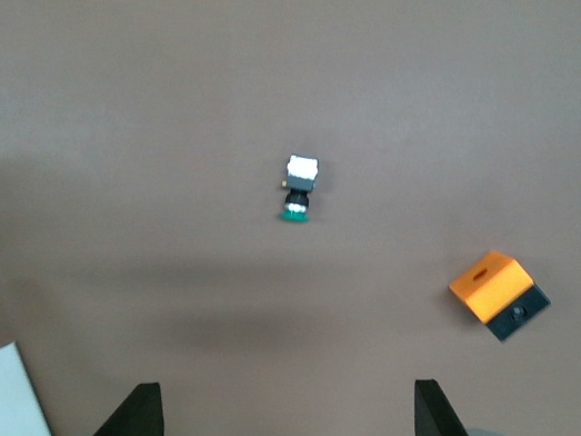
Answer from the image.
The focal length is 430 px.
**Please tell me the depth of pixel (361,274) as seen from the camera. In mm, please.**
548

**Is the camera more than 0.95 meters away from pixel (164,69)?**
Nope

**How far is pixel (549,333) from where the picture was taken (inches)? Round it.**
21

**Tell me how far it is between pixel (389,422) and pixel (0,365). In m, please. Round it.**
0.51

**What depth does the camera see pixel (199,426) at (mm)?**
589

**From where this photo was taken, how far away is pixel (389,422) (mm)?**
562

